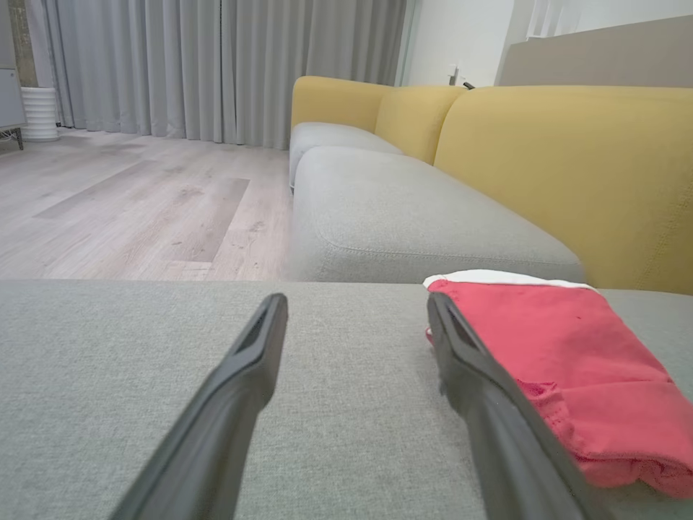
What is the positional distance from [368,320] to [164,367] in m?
0.163

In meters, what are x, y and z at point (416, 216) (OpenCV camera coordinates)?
(0.139, -0.086, 0.698)

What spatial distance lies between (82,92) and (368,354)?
3.883m

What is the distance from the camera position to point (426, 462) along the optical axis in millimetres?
186

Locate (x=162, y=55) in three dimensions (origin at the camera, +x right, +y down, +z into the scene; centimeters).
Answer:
(-155.0, -172.3, 302.3)

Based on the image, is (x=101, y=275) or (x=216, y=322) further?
(x=101, y=275)

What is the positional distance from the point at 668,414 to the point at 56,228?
164.4 centimetres

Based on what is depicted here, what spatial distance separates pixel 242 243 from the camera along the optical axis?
135.4 centimetres

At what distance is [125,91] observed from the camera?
3083mm

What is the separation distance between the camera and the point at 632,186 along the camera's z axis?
0.651 m

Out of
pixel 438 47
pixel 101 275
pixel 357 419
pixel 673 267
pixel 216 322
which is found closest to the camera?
pixel 357 419

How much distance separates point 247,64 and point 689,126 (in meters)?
3.309

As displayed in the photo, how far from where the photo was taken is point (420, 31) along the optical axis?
2.736 metres

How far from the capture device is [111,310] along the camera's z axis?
0.295 metres

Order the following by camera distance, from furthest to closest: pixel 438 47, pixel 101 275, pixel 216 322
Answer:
pixel 438 47
pixel 101 275
pixel 216 322

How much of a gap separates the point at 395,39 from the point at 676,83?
2.855 meters

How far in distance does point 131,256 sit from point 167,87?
261.3cm

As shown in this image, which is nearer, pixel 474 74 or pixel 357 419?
pixel 357 419

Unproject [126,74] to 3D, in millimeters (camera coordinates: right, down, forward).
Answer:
(-1867, -1581, 3034)

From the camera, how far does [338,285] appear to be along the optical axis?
39.1 centimetres

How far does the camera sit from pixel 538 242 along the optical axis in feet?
2.271

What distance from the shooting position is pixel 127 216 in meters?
1.452

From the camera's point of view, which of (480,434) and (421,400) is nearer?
(480,434)
